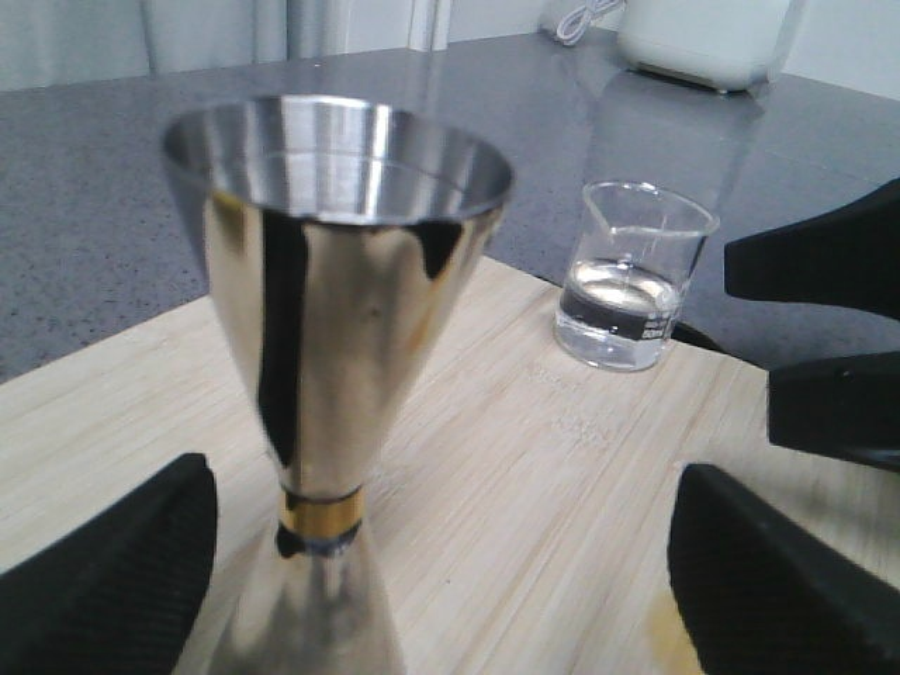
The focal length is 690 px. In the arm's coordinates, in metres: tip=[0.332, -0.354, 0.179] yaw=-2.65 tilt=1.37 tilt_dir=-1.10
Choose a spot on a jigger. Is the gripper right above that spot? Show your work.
Jigger: pixel (333, 353)
Spot straight below the gripper: (448, 506)
Offset right in the image: about -0.019 m
Offset up in the image: about -0.012 m (as if seen from straight overhead; perspective puts the point's pixel above the landing spot)
Image right, in the arm's axes = (cos(yaw), sin(yaw)) = (cos(-2.65), sin(-2.65)) = (-0.882, -0.472)
Image up, in the arm's axes = (-sin(yaw), cos(yaw)) = (0.472, -0.882)
Move = offset right * image right + offset up * image up = -0.019 * (-0.882, -0.472) + (-0.012) * (0.472, -0.882) = (0.011, 0.020) m
Target = tip + move = (0.332, -0.354) + (0.011, 0.020) = (0.343, -0.334) m
Length of the move = sqrt(0.011^2 + 0.020^2) = 0.023 m
Lined up (within 0.02 m)? 0.023 >= 0.02, so no
